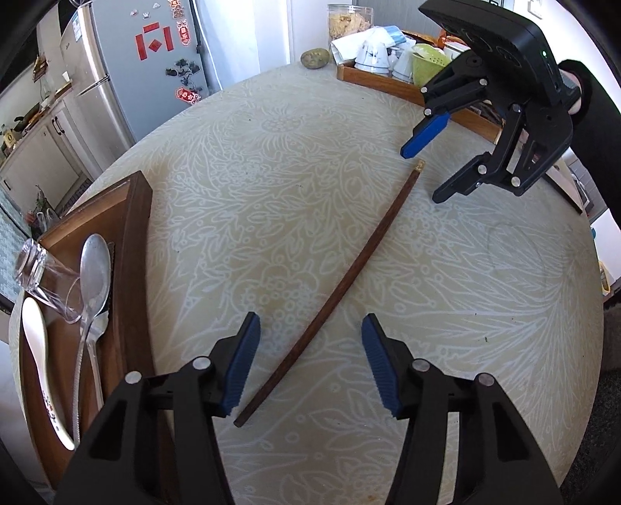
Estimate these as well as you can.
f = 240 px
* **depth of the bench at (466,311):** 12.7 cm
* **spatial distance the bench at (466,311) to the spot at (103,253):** 23.8 cm
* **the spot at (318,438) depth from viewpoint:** 9.6 cm
